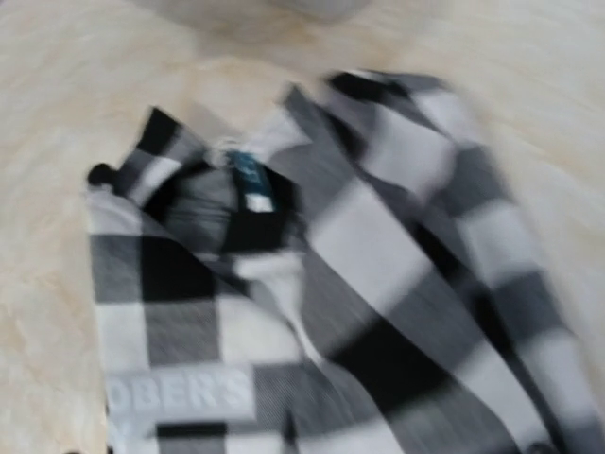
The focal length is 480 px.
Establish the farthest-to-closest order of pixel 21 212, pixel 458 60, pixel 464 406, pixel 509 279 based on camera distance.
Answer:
pixel 21 212 > pixel 458 60 > pixel 509 279 > pixel 464 406

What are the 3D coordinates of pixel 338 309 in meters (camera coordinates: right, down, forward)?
(0.016, 0.033, 0.189)

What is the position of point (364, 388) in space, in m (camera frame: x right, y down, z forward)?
(0.029, 0.069, 0.201)

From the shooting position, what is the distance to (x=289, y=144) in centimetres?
26.3

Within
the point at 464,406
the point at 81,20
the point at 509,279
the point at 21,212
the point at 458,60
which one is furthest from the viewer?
the point at 81,20

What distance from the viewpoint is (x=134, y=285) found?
0.23 m

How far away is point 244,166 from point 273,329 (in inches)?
3.52

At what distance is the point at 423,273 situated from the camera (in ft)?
0.60

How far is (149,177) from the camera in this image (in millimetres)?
279

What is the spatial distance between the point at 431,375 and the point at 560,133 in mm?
158

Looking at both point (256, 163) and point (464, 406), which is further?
point (256, 163)

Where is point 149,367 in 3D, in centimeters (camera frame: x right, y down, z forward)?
(-7.4, 7.0, 23.1)

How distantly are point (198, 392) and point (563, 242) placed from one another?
197mm

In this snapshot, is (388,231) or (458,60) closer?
(388,231)

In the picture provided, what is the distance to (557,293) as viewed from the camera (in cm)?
21.4

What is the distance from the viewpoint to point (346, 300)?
185 millimetres

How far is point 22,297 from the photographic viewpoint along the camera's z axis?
0.32 m

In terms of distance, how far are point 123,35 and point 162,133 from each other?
0.582ft

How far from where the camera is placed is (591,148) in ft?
0.77

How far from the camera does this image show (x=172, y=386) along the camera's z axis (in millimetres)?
231

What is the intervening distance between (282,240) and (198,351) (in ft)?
0.23

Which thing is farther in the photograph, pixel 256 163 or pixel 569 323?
pixel 256 163

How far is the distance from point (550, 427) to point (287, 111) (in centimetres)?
21.0
